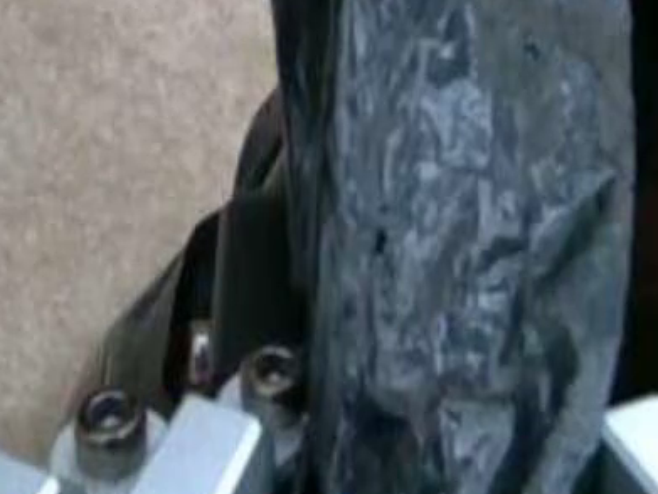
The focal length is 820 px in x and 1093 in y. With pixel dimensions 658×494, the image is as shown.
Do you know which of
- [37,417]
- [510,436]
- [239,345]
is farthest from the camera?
[37,417]

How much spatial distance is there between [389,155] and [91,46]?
1.197 feet

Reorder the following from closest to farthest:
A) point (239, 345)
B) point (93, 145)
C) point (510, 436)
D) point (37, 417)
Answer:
point (510, 436) < point (239, 345) < point (37, 417) < point (93, 145)

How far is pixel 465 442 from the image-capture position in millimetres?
89

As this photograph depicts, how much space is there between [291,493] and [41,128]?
0.32m

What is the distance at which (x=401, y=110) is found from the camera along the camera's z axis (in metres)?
0.10

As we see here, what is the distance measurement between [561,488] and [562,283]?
17 mm

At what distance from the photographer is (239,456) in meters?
0.09

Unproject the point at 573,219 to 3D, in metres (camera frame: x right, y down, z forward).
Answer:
(0.027, -0.003, 0.095)

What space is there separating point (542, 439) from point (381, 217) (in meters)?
0.03

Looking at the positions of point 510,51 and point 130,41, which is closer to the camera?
point 510,51

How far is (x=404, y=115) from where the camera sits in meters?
0.10

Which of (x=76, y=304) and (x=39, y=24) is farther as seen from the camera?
(x=39, y=24)

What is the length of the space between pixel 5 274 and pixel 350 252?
0.29m

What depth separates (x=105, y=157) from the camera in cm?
40.5

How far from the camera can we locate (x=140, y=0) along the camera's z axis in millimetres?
461

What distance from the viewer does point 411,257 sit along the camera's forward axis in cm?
9.3

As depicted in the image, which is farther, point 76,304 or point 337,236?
point 76,304

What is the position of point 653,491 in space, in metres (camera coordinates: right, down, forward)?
(0.033, 0.018, 0.087)

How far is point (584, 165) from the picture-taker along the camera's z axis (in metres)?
0.10

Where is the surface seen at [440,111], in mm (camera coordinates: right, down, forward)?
(13, -12, 96)

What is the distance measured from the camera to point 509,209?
0.309 ft
